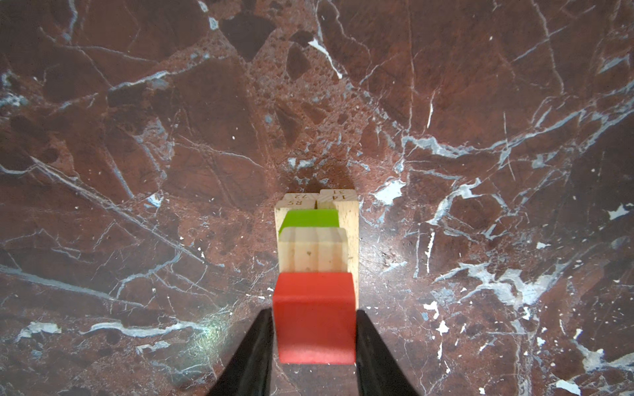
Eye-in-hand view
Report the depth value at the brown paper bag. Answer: This photo doesn't show any brown paper bag.
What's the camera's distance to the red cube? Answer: 8.2cm
